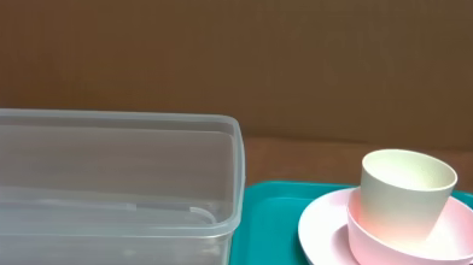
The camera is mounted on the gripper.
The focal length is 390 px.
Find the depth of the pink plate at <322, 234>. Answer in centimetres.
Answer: 38.7 centimetres.
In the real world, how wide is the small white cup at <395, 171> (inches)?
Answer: 2.6 inches.
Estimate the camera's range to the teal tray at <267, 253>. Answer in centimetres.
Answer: 37.0 centimetres.
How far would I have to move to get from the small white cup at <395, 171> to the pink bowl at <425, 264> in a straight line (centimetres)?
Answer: 9.3 centimetres.
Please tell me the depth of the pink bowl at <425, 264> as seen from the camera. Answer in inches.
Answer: 11.8 inches.
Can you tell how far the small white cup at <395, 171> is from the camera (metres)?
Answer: 0.356 metres.
